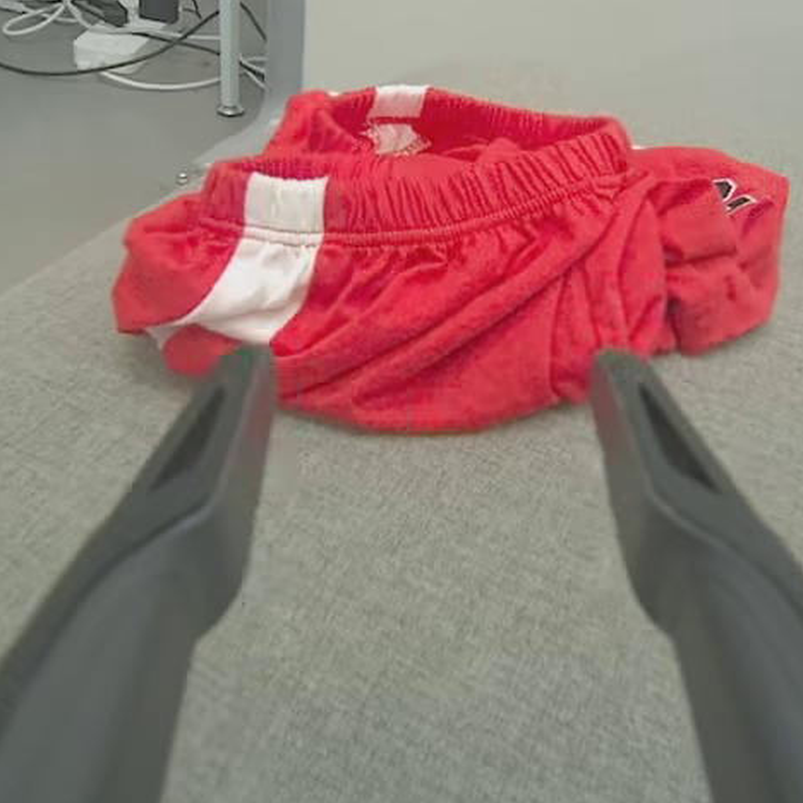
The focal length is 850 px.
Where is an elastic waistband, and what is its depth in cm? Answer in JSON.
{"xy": [397, 198], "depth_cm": 22.5}
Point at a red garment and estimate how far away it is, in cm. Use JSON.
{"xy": [450, 241], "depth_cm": 22.9}
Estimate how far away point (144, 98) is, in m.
1.199
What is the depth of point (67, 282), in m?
0.266
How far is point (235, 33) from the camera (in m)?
1.141
